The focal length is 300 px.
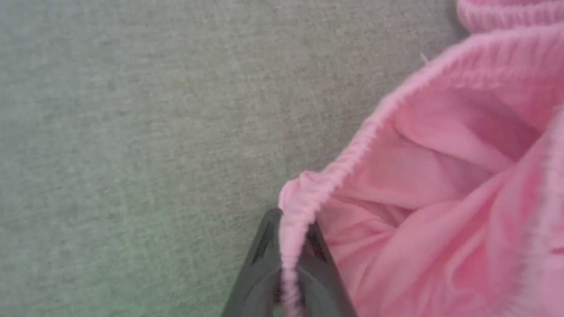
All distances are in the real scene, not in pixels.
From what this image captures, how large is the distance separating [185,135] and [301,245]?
5.0 cm

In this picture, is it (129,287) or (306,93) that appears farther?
(306,93)

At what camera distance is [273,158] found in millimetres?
100

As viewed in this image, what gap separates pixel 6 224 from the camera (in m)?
0.087

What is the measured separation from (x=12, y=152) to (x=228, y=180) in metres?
0.063

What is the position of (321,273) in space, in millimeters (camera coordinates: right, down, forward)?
(9, 28, 72)

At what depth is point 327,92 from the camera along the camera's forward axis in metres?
0.108

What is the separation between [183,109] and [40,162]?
0.143 ft

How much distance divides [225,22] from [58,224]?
0.083 metres

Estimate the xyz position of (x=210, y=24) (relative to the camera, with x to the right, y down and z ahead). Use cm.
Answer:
(-2.5, -4.7, 11.0)

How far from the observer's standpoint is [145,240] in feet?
0.295

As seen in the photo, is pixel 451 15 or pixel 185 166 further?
pixel 451 15

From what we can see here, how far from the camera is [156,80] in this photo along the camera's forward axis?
0.336 feet

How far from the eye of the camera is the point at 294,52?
0.364ft

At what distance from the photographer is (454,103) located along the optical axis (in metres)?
0.109

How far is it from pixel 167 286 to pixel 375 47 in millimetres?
108

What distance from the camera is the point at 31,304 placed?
0.272 feet

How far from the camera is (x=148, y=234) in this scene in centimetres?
9.0

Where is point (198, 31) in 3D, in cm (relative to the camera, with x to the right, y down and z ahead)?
(-2.9, -4.4, 10.9)

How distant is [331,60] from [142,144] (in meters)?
0.070

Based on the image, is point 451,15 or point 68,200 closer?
point 68,200
